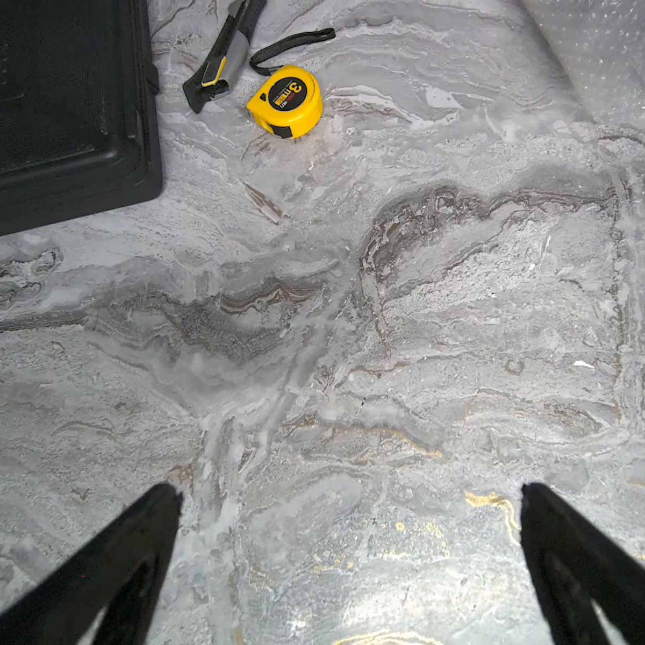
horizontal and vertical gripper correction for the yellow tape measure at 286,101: Left 0.059 m and up 0.096 m
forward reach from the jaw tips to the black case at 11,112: 0.259 m
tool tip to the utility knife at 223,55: 0.388 m
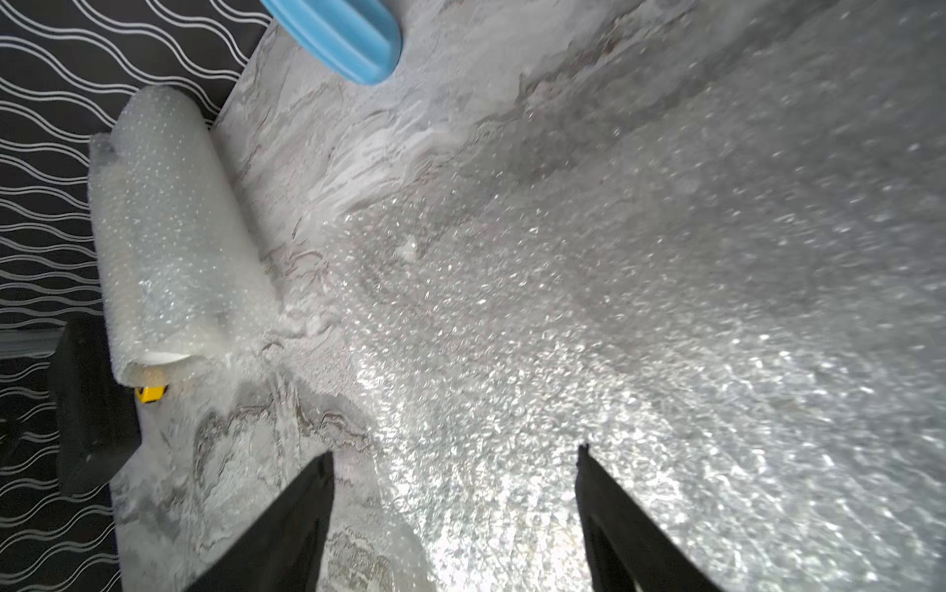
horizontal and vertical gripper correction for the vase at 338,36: Left 0.085 m and up 0.132 m
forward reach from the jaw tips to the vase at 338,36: 0.209 m
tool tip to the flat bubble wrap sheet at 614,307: 0.127 m
